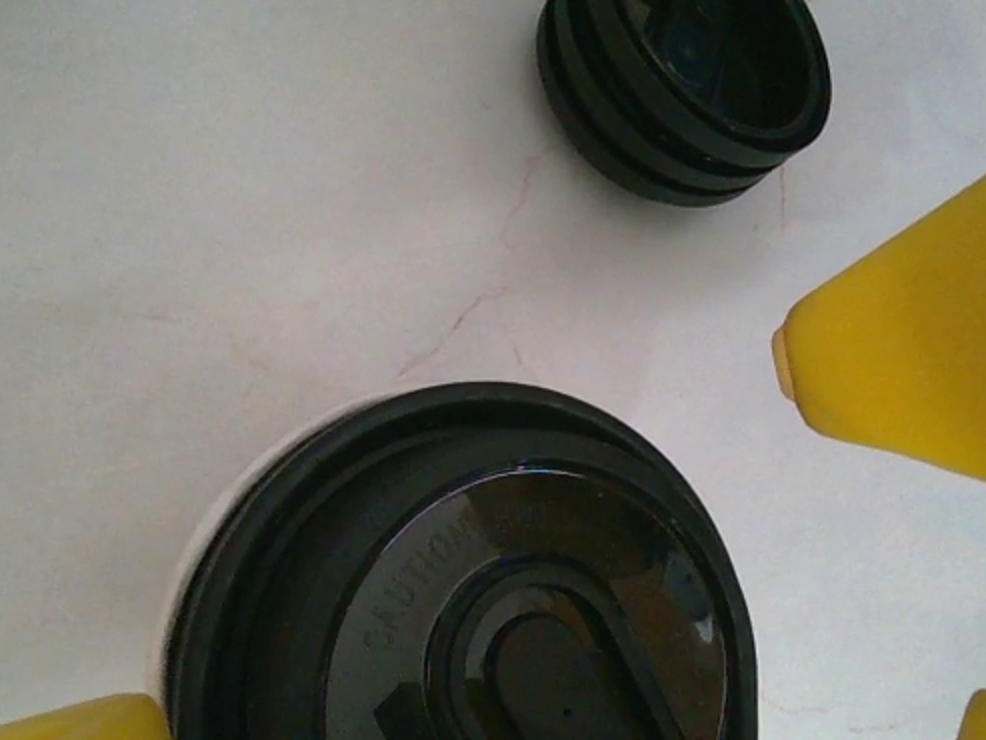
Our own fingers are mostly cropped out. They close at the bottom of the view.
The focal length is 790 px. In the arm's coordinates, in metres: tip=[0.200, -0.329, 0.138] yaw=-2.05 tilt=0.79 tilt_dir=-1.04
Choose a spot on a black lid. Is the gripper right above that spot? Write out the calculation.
Black lid: at (461, 667)
Spot straight below the gripper: (547, 729)
Gap right in the picture: about -0.011 m
Gap up in the picture: about 0.008 m
Picture right, in the arm's axes = (cos(yaw), sin(yaw)) = (cos(-2.05), sin(-2.05)) = (-0.461, -0.887)
Picture up, in the arm's axes = (-sin(yaw), cos(yaw)) = (0.887, -0.461)
Move = gap right * picture right + gap up * picture up = -0.011 * (-0.461, -0.887) + 0.008 * (0.887, -0.461) = (0.012, 0.006) m
Target = tip + move = (0.200, -0.329) + (0.012, 0.006) = (0.212, -0.323) m
Distance to move = sqrt(0.012^2 + 0.006^2) = 0.013 m
Lined up (within 0.02 m)? 0.013 < 0.02, so yes
